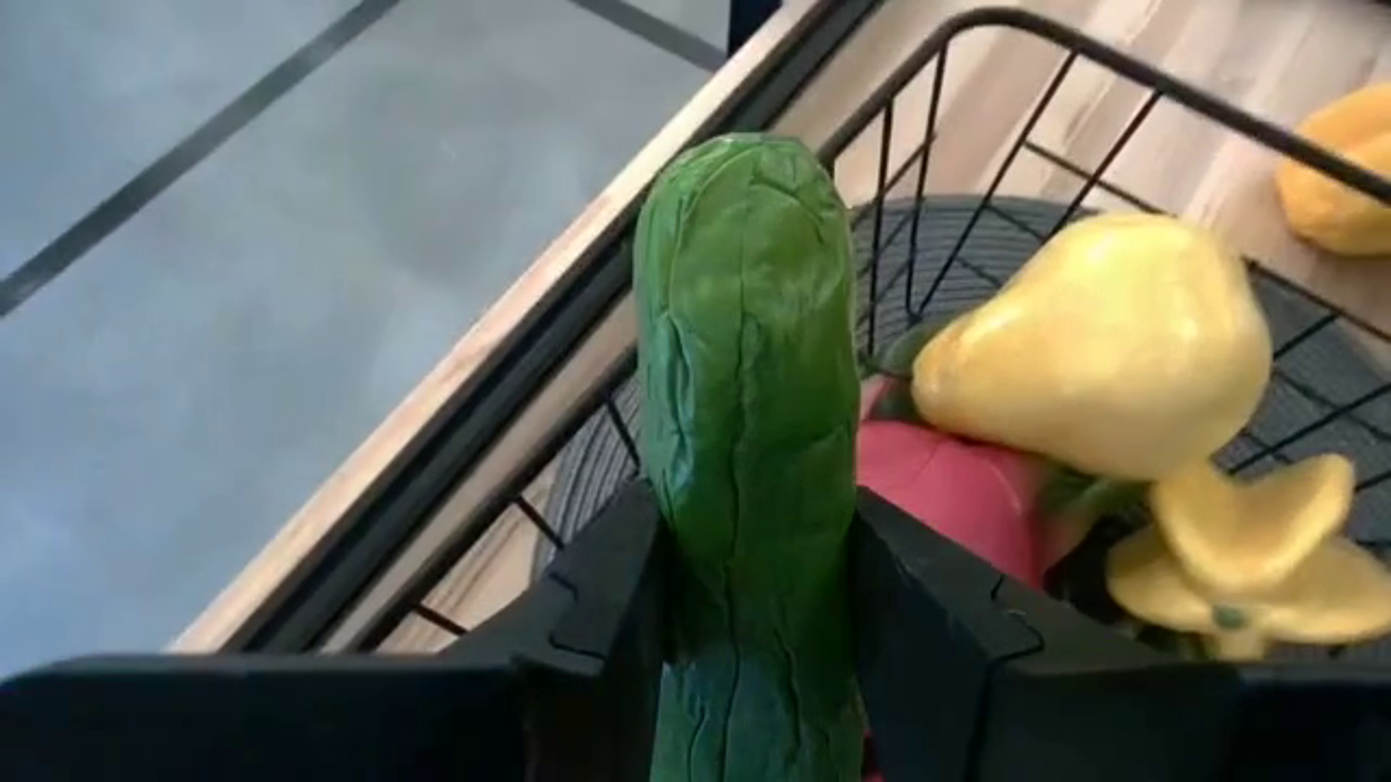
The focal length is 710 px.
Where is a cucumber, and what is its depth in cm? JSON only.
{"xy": [742, 250], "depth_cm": 8.6}
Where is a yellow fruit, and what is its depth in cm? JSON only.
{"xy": [1098, 370], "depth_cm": 19.0}
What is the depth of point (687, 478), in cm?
8.9
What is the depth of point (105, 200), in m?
1.53
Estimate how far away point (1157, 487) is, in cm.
20.6
